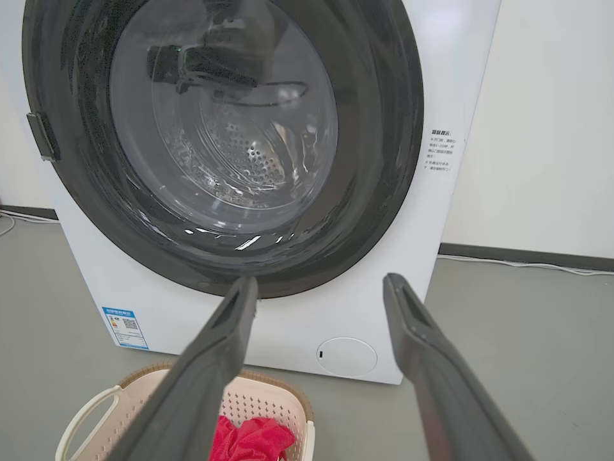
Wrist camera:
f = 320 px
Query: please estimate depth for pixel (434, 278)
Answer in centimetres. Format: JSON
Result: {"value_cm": 90.3}
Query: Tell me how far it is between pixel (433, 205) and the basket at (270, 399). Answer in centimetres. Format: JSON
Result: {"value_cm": 36.4}
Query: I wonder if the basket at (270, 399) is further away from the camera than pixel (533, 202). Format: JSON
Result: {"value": false}
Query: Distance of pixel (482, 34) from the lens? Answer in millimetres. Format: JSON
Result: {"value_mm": 325}
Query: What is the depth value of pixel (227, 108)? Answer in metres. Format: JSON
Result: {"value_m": 0.439}
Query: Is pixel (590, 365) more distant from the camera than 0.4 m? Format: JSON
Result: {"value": true}
